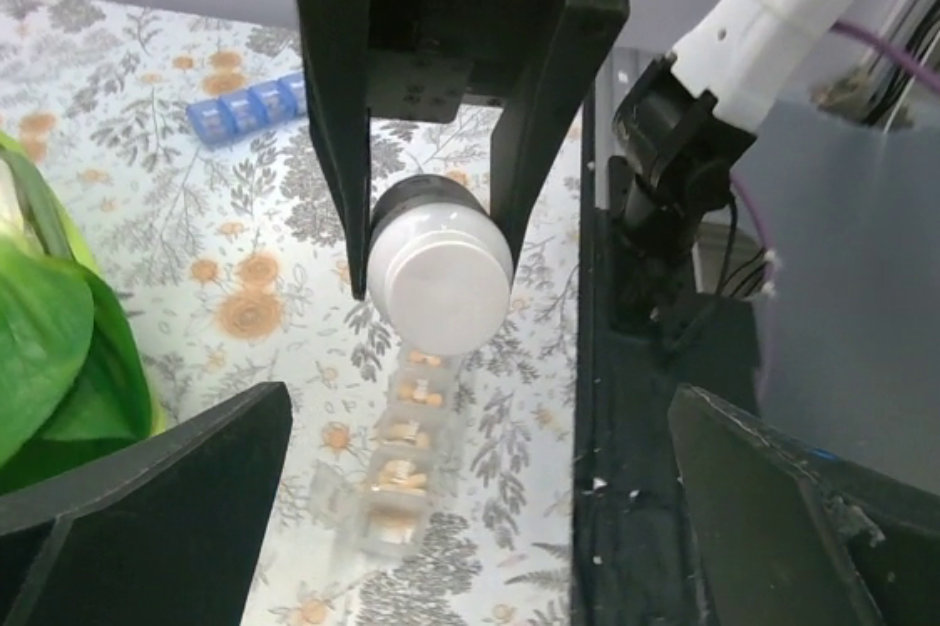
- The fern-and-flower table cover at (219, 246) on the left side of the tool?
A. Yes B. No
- A
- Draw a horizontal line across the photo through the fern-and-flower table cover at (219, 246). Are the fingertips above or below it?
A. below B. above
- A
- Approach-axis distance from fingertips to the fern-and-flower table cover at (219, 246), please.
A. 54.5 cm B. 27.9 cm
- B
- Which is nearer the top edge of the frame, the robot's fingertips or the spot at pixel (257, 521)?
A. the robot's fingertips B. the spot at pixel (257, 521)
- A
